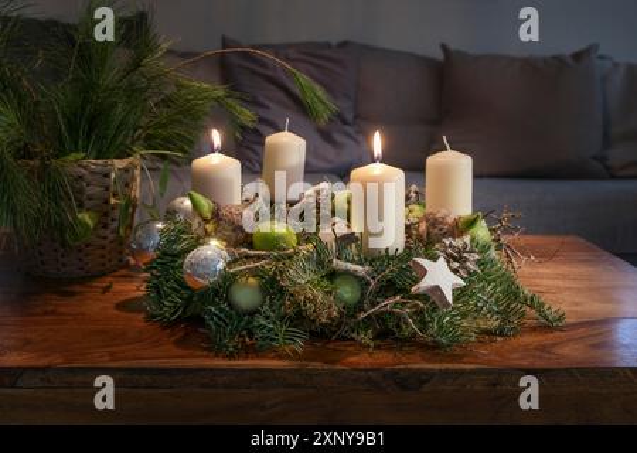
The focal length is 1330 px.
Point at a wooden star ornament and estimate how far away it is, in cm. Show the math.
Pixel: (436, 281)
Opposite edges: (415, 258), (452, 305)
Apparent size = √((452 − 415)² + (305 − 258)²) = 60 px
Real size ≈ 6.6 cm
Depth = focal length × real size ÷ apparent size = 1330 × 6.6 ÷ 60 = 146.3 cm
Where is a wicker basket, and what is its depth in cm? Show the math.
Pixel: (105, 235)
Opposite edges: (60, 278), (130, 157)
Apparent size = √((130 − 60)² + (278 − 157)²) = 140 px
Real size ≈ 18.8 cm
Depth = focal length × real size ÷ apparent size = 1330 × 18.8 ÷ 140 = 178.6 cm
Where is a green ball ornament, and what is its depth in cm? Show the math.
Pixel: (273, 237)
Opposite edges: (252, 237), (296, 238)
Apparent size = √((296 − 252)² + (238 − 237)²) = 44 px
Real size ≈ 5.3 cm
Depth = focal length × real size ÷ apparent size = 1330 × 5.3 ÷ 44 = 160.2 cm
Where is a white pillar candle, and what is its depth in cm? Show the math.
Pixel: (378, 204)
Opposite edges: (377, 130), (381, 252)
Apparent size = √((381 − 377)² + (252 − 130)²) = 122 px
Real size ≈ 14.4 cm
Depth = focal length × real size ÷ apparent size = 1330 × 14.4 ÷ 122 = 157.0 cm
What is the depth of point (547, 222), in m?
3.077
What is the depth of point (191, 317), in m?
1.587
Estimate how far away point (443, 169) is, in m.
1.694
